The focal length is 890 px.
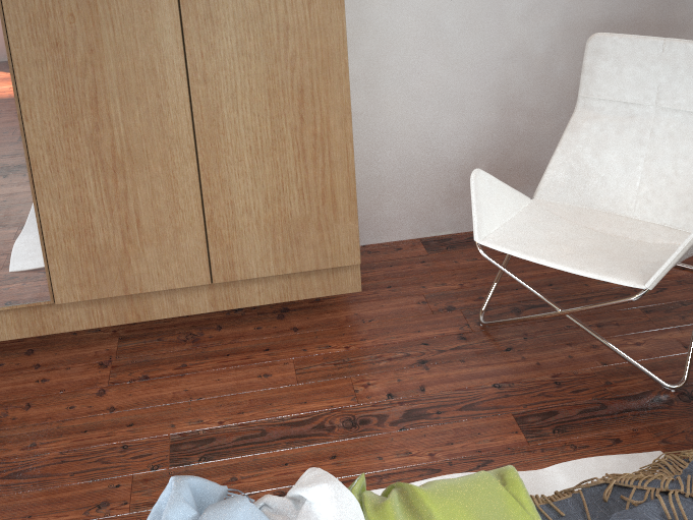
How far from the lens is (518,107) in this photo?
125 inches

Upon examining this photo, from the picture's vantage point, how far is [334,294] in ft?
8.98

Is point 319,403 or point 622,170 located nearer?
point 319,403

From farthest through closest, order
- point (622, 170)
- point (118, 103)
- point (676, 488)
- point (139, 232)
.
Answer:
point (622, 170) > point (139, 232) > point (118, 103) > point (676, 488)

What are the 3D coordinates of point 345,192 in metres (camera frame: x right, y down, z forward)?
(0.00, -0.19, 2.56)

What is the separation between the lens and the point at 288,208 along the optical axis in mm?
2554

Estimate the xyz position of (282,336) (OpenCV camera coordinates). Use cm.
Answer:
(-19, 23, 278)

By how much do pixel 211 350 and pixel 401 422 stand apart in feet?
2.21

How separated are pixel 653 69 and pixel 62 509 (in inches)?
79.4

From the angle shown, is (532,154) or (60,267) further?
(532,154)

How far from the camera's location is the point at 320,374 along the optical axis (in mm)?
2580

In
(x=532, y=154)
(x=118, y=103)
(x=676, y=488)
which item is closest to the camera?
(x=676, y=488)

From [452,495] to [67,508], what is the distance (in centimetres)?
105

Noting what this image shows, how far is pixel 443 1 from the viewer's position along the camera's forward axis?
9.72ft

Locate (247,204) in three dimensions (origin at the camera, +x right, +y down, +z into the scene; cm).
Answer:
(-28, -16, 253)

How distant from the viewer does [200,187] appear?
2.50 m

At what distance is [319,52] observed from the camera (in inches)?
93.4

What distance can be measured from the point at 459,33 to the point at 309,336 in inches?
45.7

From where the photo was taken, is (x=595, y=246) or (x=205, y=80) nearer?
(x=205, y=80)

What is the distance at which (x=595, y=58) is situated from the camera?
2.76 metres

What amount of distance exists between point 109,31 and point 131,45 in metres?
0.07

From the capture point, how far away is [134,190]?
246 cm

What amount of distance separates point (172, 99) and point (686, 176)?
59.2 inches
